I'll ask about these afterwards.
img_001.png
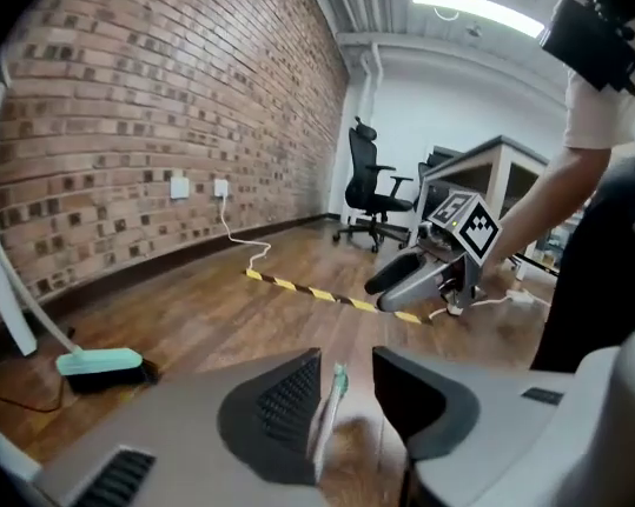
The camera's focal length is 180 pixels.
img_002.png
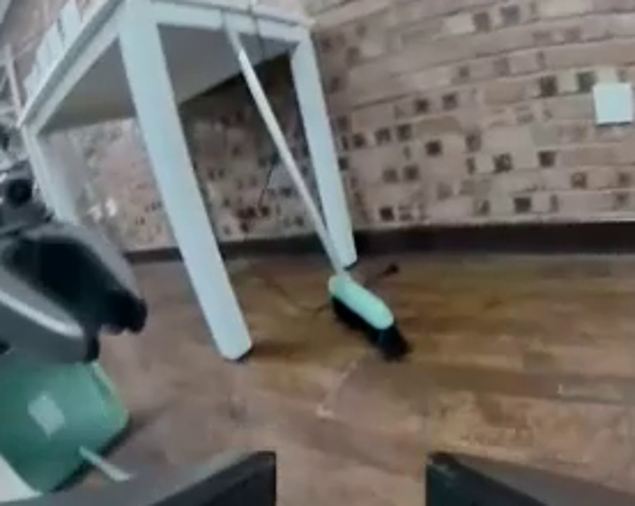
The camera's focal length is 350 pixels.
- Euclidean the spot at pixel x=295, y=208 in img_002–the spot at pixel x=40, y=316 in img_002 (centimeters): 105.0
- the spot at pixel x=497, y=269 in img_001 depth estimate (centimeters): 120.7
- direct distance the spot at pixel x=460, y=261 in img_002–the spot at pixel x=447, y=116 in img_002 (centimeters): 38.2
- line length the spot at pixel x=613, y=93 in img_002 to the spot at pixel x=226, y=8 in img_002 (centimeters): 85.7
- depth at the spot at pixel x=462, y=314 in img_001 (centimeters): 61.4
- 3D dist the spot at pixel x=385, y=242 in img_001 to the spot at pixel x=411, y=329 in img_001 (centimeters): 130.0
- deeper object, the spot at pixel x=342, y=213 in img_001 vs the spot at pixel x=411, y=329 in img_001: spot at pixel x=342, y=213 in img_001
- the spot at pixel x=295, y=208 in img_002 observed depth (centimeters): 117.8
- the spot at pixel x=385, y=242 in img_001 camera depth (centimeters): 171.1
